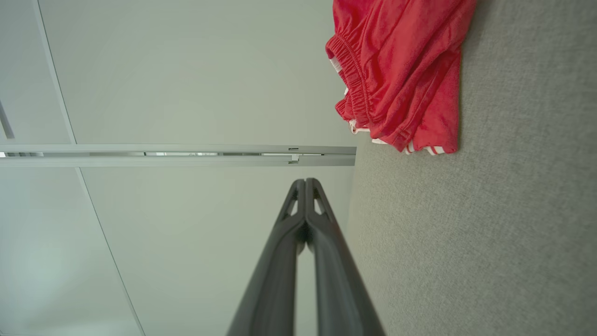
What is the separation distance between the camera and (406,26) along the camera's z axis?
17.0cm

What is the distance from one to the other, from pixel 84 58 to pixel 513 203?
2.606 ft

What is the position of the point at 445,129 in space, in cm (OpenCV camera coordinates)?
(10.0, -2.5, 15.3)

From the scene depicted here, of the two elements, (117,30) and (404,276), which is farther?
(117,30)

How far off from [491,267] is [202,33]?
0.660 meters

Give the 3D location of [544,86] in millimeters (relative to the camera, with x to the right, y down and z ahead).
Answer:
(115, -38, 100)

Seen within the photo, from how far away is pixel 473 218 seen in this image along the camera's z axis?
0.462 feet

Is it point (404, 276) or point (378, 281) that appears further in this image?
point (378, 281)

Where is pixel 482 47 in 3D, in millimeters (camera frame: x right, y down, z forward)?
(108, -70, 129)

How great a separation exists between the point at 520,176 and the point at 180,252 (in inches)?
34.81

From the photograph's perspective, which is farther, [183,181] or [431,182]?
[183,181]

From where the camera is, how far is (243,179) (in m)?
0.721

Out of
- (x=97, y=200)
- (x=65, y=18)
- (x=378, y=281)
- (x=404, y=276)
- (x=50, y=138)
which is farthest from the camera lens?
(x=97, y=200)

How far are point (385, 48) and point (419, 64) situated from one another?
3.7 cm

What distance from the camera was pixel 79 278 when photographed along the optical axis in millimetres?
733

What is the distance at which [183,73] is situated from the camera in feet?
1.872

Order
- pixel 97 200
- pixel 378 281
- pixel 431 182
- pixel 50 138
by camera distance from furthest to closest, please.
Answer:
pixel 97 200 > pixel 50 138 > pixel 378 281 > pixel 431 182

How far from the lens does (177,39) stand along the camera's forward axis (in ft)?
1.769

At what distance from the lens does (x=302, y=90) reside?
637 mm

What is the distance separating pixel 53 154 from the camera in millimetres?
595

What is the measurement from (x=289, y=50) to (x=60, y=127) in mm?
640

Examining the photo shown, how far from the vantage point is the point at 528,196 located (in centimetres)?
11.0

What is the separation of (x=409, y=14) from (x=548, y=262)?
17.7 cm
